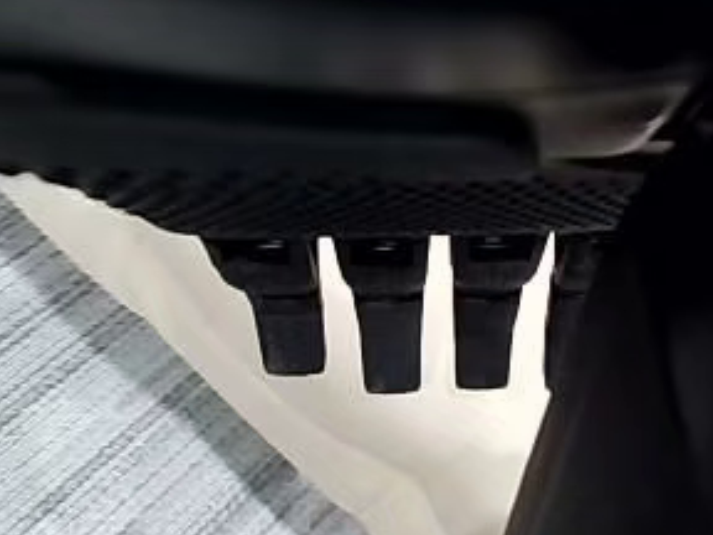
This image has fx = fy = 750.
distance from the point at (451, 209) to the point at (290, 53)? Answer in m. I'd say 0.034 m.
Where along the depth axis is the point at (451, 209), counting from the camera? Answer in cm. Around 8.7 cm.
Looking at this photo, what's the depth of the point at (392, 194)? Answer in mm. Roughly 84 mm from the viewpoint.
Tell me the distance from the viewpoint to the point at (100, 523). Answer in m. Approximately 0.636 m.
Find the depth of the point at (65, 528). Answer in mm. Around 635 mm.
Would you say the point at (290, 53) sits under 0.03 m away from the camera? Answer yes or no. no
